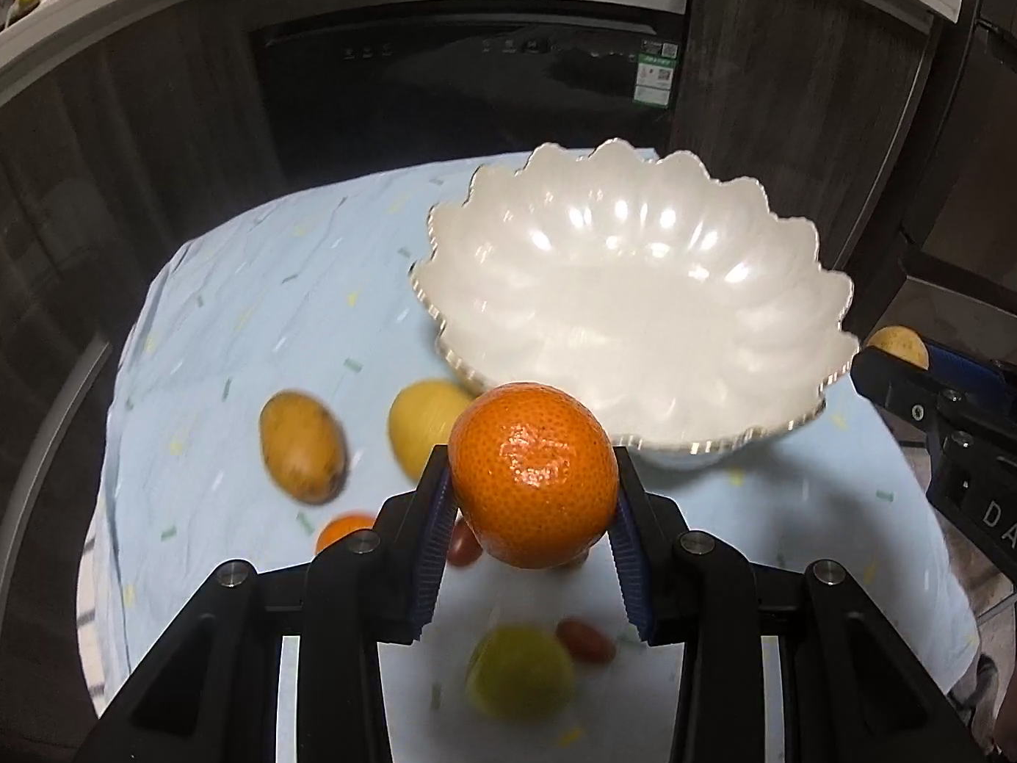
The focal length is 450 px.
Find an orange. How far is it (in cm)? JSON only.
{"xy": [532, 462], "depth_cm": 8.8}
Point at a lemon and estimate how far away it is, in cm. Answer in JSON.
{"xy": [422, 416], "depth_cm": 21.1}
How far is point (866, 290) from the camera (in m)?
0.535
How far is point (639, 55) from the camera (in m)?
0.434
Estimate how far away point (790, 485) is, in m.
0.230
